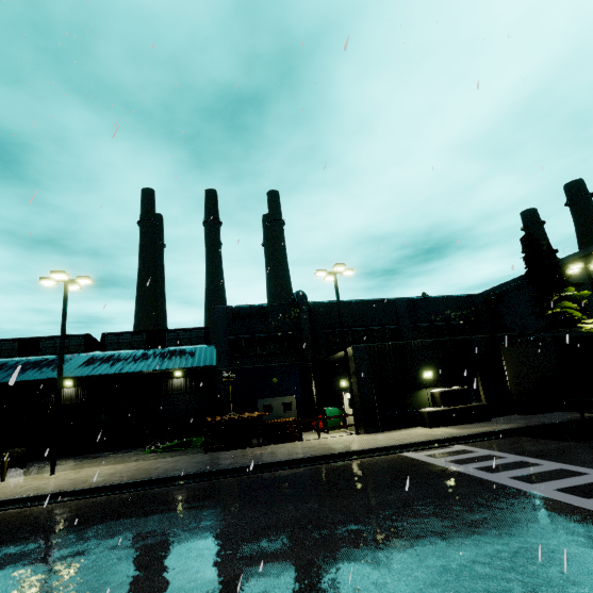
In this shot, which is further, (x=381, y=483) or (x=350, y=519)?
(x=381, y=483)

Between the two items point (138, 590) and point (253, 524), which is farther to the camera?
point (253, 524)

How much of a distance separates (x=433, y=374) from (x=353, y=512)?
14.9 metres

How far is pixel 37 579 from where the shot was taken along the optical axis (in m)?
6.03

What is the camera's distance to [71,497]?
38.3 ft

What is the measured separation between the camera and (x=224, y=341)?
26725mm

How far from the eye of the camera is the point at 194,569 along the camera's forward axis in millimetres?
5942

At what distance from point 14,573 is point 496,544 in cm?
905

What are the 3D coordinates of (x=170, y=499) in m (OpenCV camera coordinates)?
(-4.00, 6.50, 10.52)

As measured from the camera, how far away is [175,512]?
9.21 metres

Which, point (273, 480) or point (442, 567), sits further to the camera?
point (273, 480)

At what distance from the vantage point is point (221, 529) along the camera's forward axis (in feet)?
25.2

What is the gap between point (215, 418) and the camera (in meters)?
19.9

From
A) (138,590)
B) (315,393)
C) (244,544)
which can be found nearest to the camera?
(138,590)

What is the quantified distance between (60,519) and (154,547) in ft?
15.9

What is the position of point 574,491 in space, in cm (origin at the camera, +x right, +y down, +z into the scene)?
(649, 462, 814)

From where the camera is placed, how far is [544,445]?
13.3 metres

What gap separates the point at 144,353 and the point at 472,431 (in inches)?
1059

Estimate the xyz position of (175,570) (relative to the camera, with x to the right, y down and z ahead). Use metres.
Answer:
(-2.20, 4.96, 5.96)

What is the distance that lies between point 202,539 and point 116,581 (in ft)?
6.19

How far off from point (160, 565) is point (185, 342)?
31.6 m

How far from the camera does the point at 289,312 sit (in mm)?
28781

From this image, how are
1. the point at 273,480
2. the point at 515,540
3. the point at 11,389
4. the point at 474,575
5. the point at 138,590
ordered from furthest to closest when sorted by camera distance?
the point at 11,389 > the point at 273,480 > the point at 515,540 > the point at 138,590 > the point at 474,575
